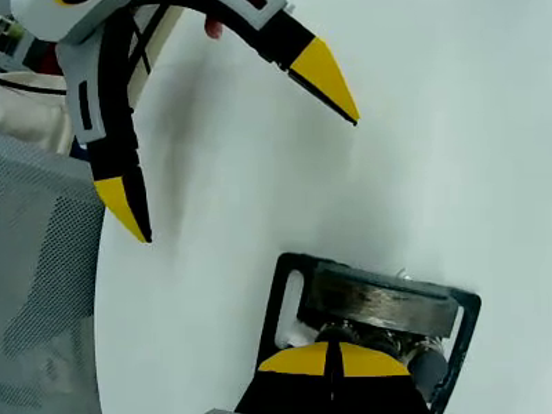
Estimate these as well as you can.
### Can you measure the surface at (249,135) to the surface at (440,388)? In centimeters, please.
22.9 cm

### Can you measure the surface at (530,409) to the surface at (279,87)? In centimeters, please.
33.8 cm

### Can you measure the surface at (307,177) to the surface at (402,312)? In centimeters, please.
10.9 cm

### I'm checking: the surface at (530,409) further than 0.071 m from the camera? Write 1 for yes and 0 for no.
1

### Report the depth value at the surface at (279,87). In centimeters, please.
21.5 cm

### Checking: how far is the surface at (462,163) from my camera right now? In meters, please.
0.168 m

